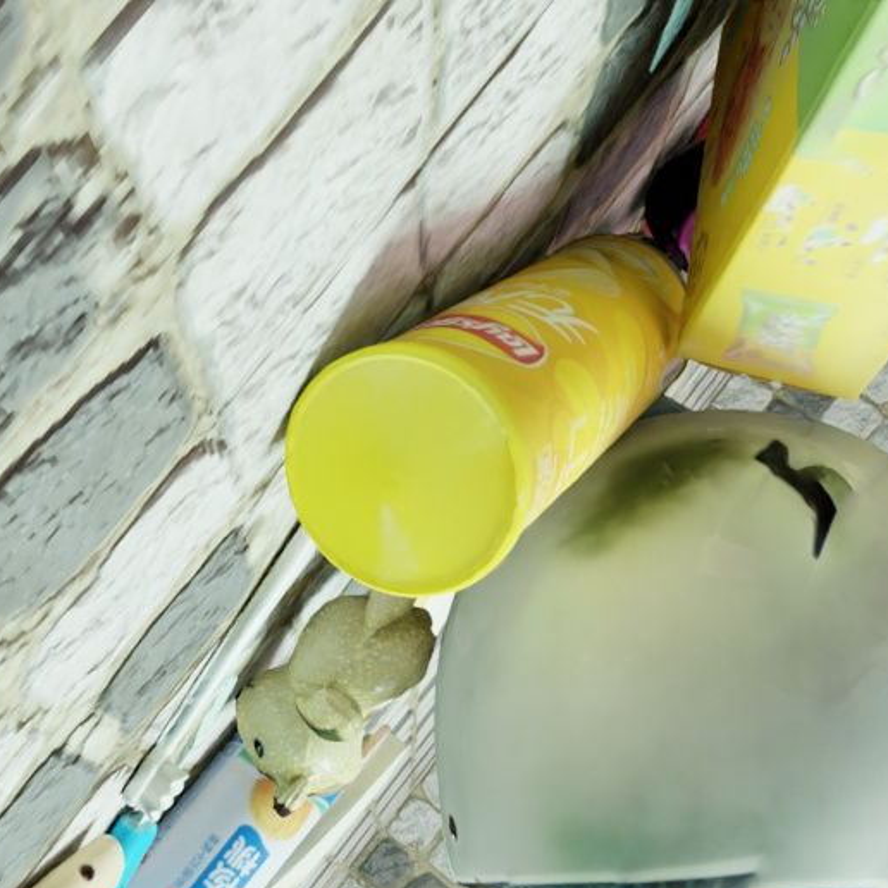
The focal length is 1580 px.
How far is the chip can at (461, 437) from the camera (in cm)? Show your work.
Edges: (288, 494), (685, 295)
Actual size across the line of sight ≈ 14.4 cm
Apparent size = √((685 − 288)² + (494 − 295)²) = 444 px
Depth = focal length × actual size / apparent size = 1580 × 14.4 / 444 = 51.2 cm
